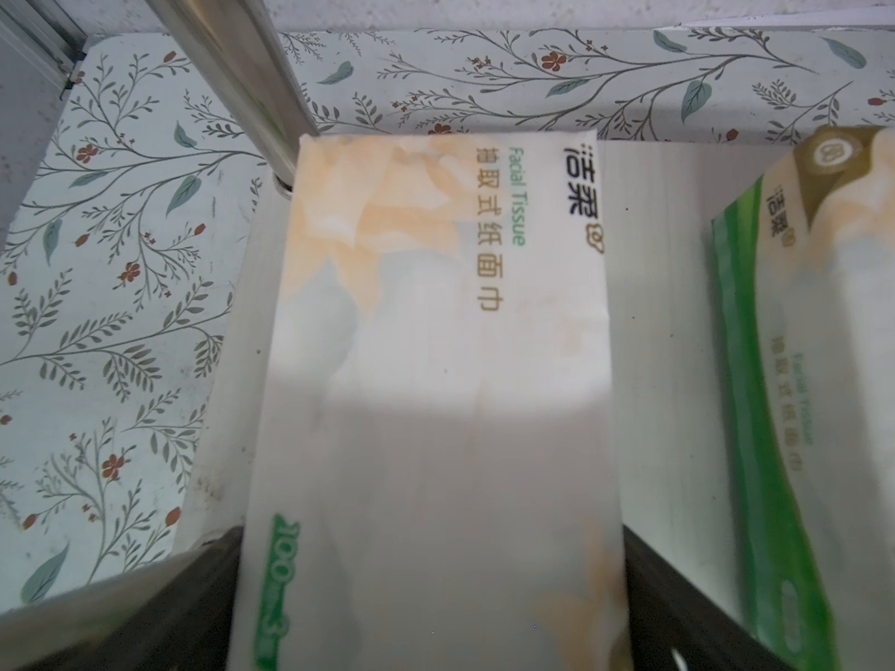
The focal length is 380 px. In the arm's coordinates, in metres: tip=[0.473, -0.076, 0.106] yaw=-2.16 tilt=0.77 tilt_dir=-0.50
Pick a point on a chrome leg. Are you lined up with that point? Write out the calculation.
Chrome leg: at (228, 75)
Where the gripper would land if lowered vertically: (456, 501)
Offset right in the picture ≈ -0.064 m
Offset up in the picture ≈ 0.128 m
Picture right, in the arm's axes = (cos(yaw), sin(yaw)) = (cos(-2.16), sin(-2.16)) = (-0.556, -0.831)
Picture up, in the arm's axes = (-sin(yaw), cos(yaw)) = (0.831, -0.556)
Move = offset right × picture right + offset up × picture up = -0.064 × (-0.556, -0.831) + 0.128 × (0.831, -0.556) = (0.142, -0.018) m
Goal = tip + move = (0.473, -0.076) + (0.142, -0.018) = (0.615, -0.094) m
Distance to move = √(0.142² + (-0.018)²) = 0.143 m
Lined up (within 0.02 m)? 0.143 ≥ 0.02, so no
